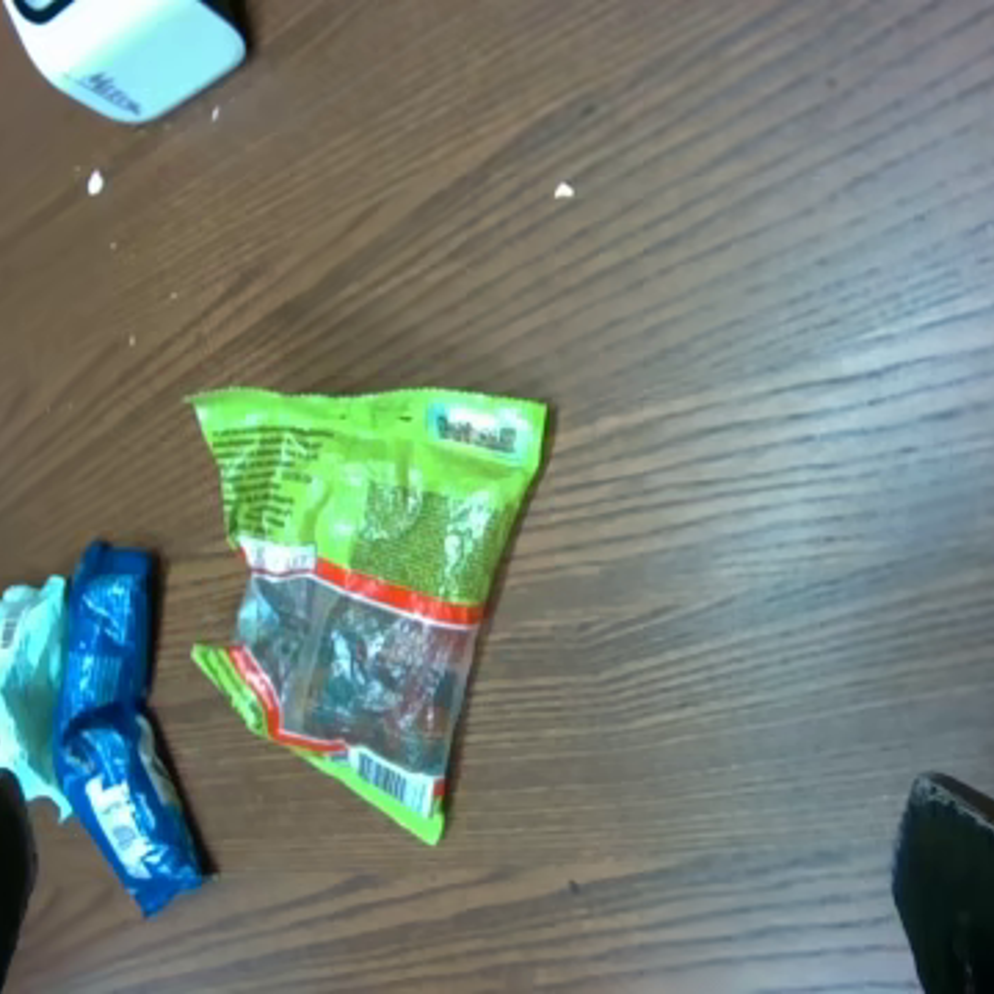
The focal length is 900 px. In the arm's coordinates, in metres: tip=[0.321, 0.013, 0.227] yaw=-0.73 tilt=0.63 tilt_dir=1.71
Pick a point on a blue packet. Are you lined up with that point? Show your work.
Blue packet: pixel (114, 777)
Where the gripper would land if it went straight down: (803, 571)
Error right in the image ≈ -0.317 m
Error up in the image ≈ -0.123 m
Image right, in the arm's axes = (cos(yaw), sin(yaw)) = (cos(-0.73), sin(-0.73)) = (0.745, -0.667)
Image up, in the arm's axes = (-sin(yaw), cos(yaw)) = (0.667, 0.745)
Move = error right × image right + error up × image up = -0.317 × (0.745, -0.667) + (-0.123) × (0.667, 0.745) = (-0.318, 0.120) m
Goal = tip + move = (0.321, 0.013) + (-0.318, 0.120) = (0.003, 0.133) m
Distance to move = √((-0.318)² + 0.120²) = 0.340 m
Lined up (within 0.02 m)? 0.340 ≥ 0.02, so no
